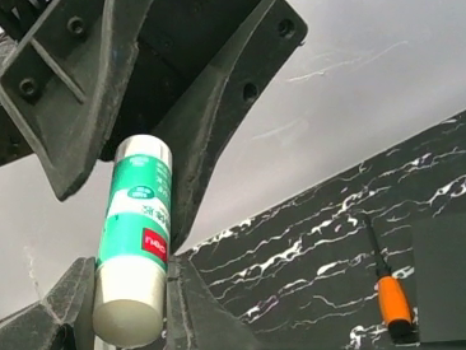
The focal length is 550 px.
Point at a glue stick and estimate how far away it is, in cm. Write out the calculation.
Position in the image: (131, 260)
Edges: (102, 238), (167, 243)
Span in pixels = √((167 − 102)² + (243 − 238)²) = 65 px
Physical span ≈ 1.7 cm
Distance from the camera = focal length × physical span ÷ span in pixels = 550 × 1.7 ÷ 65 = 14.4 cm
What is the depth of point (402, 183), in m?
0.70
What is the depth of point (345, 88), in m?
0.75
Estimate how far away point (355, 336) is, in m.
0.58
